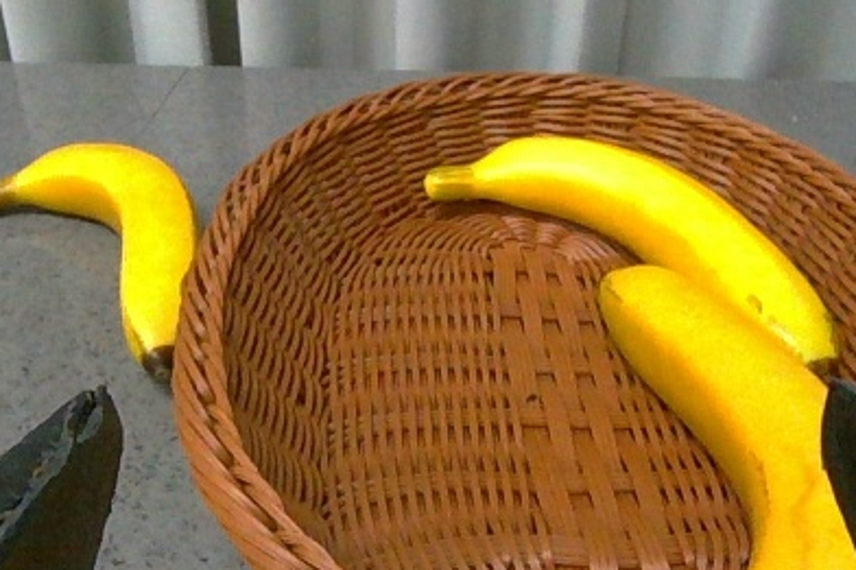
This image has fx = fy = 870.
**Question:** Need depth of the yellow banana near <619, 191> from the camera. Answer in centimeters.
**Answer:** 38.6

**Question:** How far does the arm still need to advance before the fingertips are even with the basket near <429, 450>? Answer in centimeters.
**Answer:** 13.7

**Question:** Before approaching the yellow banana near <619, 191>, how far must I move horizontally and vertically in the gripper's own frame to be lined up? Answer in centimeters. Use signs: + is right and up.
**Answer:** (9.9, -11.6)

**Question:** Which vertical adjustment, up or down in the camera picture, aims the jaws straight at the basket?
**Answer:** down

